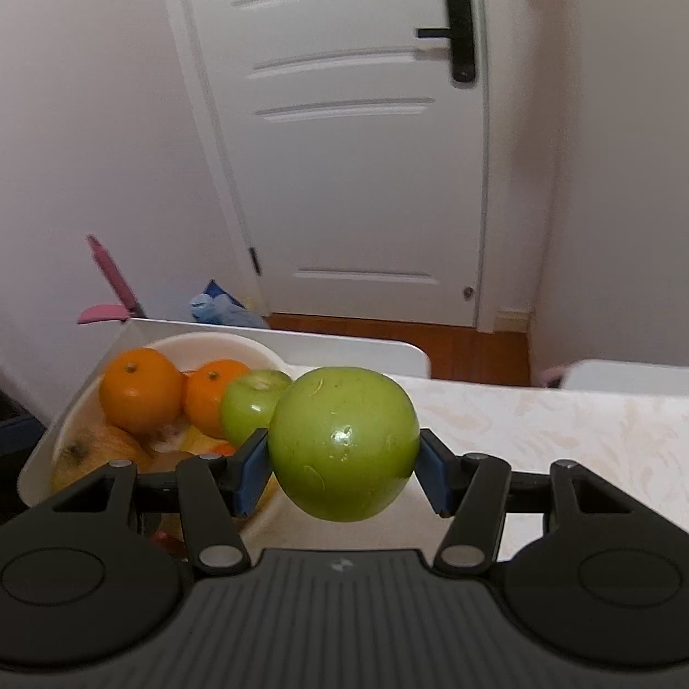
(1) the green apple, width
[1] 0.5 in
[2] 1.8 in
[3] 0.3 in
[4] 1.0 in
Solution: 2
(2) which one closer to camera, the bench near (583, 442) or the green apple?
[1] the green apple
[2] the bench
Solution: 1
